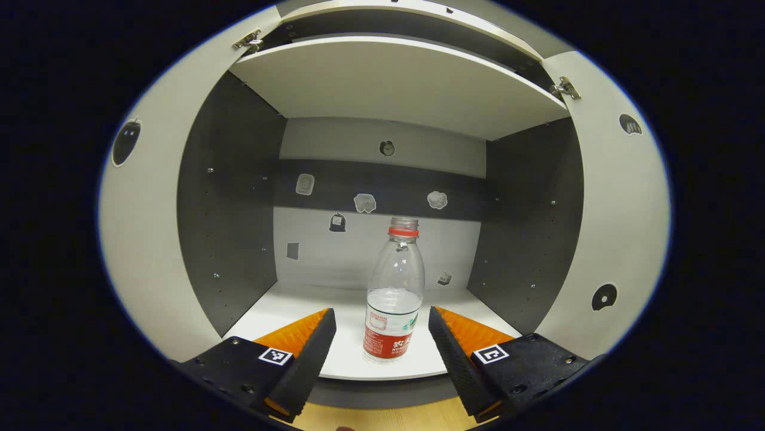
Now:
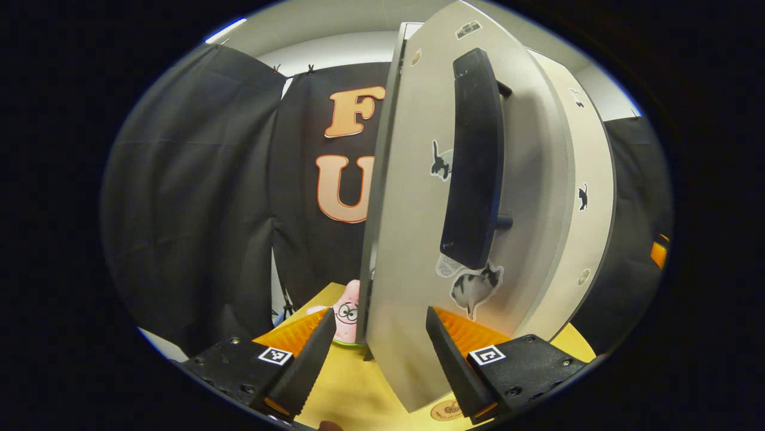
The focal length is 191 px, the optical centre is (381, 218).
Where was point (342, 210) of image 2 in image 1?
hidden
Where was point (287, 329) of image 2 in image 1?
on the gripper
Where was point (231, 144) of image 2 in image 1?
out of view
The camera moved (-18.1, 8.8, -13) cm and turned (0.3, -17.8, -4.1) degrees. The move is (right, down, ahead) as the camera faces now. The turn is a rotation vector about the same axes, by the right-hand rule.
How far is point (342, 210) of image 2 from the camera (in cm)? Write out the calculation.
Same point in image 1: hidden, so can't triangulate
Depth by eye ≈ 77.2 cm
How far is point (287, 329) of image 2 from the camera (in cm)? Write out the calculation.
Same point in image 1: it moves with the camera, so can't triangulate
Depth by eye ≈ 9.3 cm
